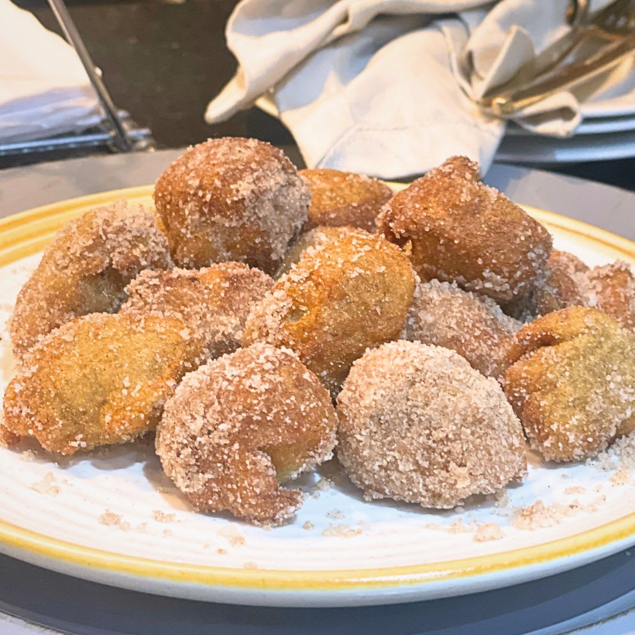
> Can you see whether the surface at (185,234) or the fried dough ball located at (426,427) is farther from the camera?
surface at (185,234)
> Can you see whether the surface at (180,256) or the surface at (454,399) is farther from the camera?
surface at (180,256)
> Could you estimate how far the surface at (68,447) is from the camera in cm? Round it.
32
